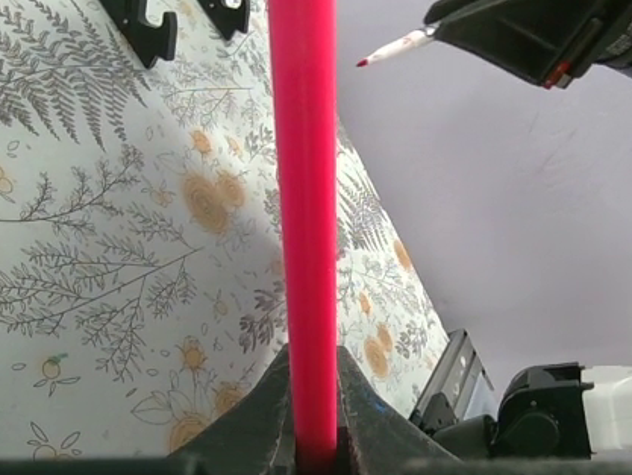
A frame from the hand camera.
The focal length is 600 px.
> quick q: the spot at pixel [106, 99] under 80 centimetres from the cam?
yes
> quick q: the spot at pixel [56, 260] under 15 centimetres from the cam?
no
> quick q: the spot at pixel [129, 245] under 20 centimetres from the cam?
no
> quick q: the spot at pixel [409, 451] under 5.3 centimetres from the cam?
no
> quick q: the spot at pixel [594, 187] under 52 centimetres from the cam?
no
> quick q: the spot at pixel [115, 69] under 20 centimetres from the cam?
no
